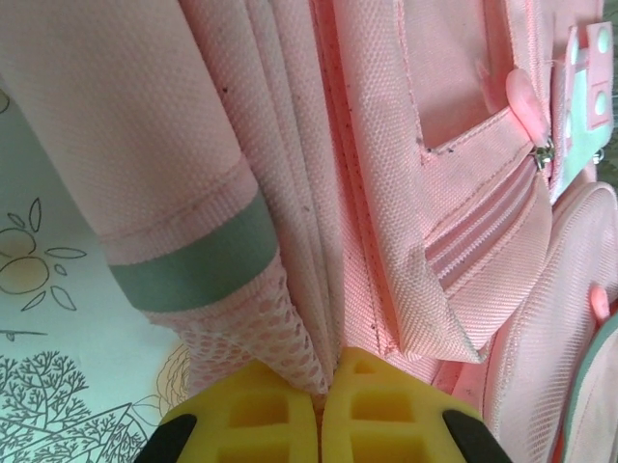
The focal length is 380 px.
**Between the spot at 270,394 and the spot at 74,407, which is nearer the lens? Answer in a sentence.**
The spot at 270,394 is in front.

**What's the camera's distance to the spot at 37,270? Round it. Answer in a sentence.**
That's 12 cm.

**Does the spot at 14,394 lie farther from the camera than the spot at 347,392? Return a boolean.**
true

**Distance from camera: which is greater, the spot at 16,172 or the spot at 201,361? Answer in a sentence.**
The spot at 16,172, it's more distant.

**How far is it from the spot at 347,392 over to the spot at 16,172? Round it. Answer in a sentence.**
It's about 11 cm.

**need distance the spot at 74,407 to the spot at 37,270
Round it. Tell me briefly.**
Approximately 5 cm.

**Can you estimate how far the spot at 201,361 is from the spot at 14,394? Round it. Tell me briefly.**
roughly 8 cm

